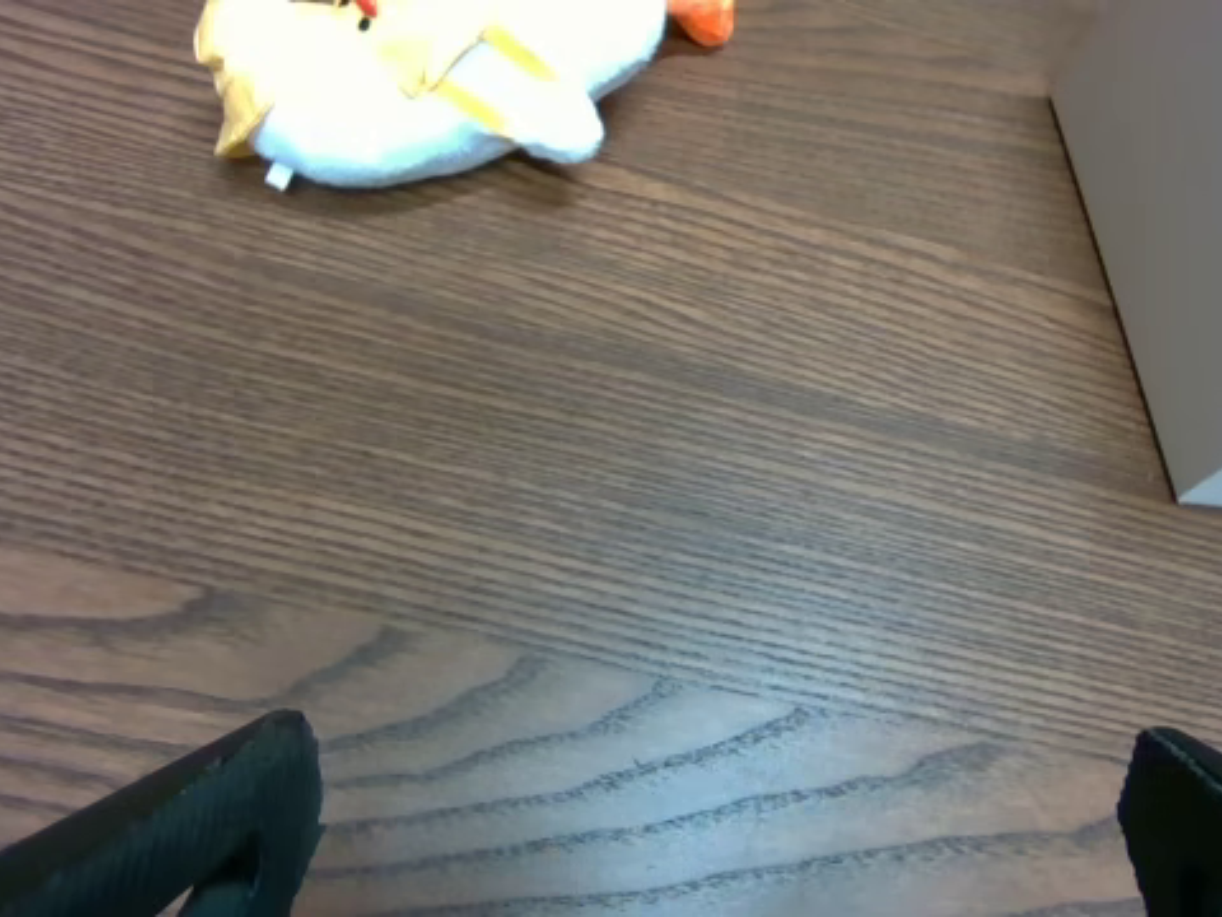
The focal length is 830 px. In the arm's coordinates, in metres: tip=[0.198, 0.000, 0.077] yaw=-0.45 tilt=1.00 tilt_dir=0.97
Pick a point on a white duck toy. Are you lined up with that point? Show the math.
White duck toy: at (380, 90)
Going straight down, the gripper lands at: (624, 833)
Offset right in the picture: about -0.080 m
Offset up in the picture: about 0.171 m
Picture right, in the arm's axes = (cos(yaw), sin(yaw)) = (cos(-0.45), sin(-0.45)) = (0.900, -0.435)
Picture up, in the arm's axes = (-sin(yaw), cos(yaw)) = (0.435, 0.900)
Move = offset right * picture right + offset up * picture up = -0.080 * (0.900, -0.435) + 0.171 * (0.435, 0.900) = (0.002, 0.189) m
New position = tip + move = (0.198, 0.000) + (0.002, 0.189) = (0.200, 0.189) m
Length of the move = sqrt(0.002^2 + 0.189^2) = 0.189 m
Lined up (within 0.02 m)? 0.189 >= 0.02, so no
